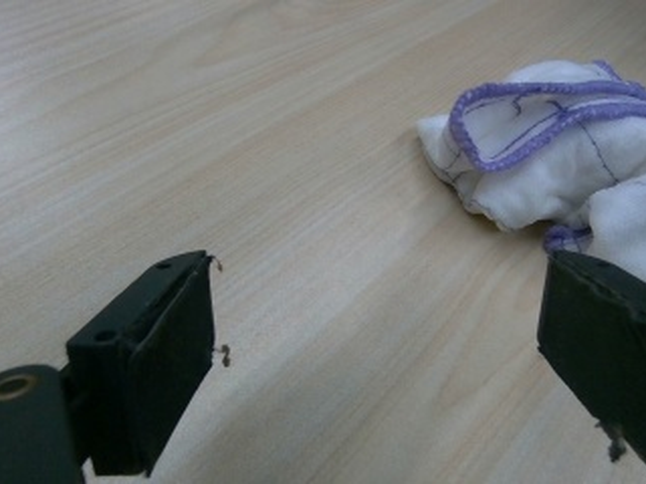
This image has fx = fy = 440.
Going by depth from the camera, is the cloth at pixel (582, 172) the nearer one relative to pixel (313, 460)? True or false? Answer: false
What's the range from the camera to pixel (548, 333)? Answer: 9.1 centimetres
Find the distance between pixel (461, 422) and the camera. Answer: 12.9 centimetres
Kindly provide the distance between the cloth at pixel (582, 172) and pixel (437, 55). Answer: 11.9 centimetres
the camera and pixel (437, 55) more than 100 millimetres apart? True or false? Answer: true
